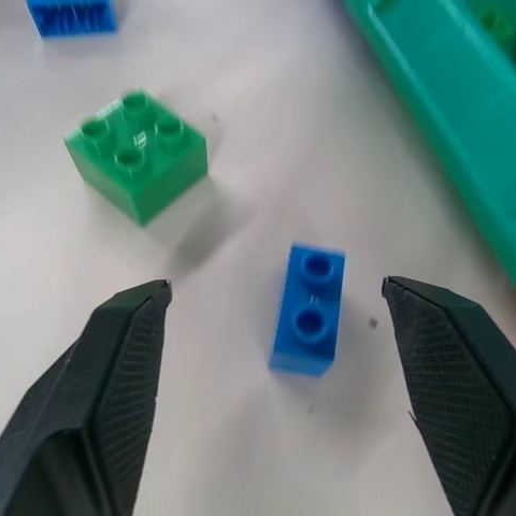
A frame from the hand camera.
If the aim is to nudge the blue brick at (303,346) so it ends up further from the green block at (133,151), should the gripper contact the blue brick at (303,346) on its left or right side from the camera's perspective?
Left.
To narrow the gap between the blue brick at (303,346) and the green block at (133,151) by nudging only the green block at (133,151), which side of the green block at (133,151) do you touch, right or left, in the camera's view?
Left.
